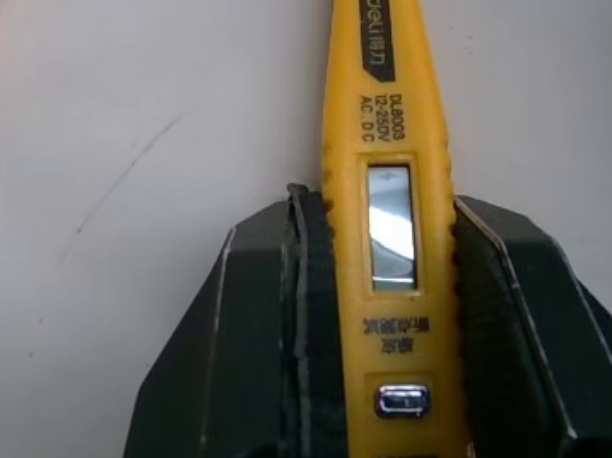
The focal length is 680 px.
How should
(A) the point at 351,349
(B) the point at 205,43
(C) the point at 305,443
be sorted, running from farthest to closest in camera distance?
(B) the point at 205,43
(A) the point at 351,349
(C) the point at 305,443

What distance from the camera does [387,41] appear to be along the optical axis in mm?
99

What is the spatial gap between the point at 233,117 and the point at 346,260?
33 millimetres

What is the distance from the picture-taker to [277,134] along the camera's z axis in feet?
0.340

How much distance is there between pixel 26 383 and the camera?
101 millimetres

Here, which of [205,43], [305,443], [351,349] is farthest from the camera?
[205,43]

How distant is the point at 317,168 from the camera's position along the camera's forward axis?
0.332ft

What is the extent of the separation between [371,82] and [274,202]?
0.022 metres

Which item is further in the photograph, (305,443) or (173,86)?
(173,86)

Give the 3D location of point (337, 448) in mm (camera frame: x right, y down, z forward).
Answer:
(3, 20, 63)

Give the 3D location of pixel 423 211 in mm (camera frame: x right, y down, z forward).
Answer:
(15, -2, 88)

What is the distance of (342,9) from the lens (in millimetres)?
104

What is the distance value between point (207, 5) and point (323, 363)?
7.0cm

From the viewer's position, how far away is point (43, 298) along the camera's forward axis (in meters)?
0.103

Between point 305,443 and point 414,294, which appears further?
point 414,294

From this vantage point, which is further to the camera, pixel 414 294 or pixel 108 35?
pixel 108 35

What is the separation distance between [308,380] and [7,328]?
57mm

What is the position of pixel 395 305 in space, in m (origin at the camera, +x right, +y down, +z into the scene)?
(0.011, 0.009, 0.084)

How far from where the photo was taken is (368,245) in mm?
88

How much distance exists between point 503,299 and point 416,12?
0.175 ft

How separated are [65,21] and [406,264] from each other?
0.071 m

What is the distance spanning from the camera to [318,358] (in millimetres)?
67

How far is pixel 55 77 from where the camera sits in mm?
111
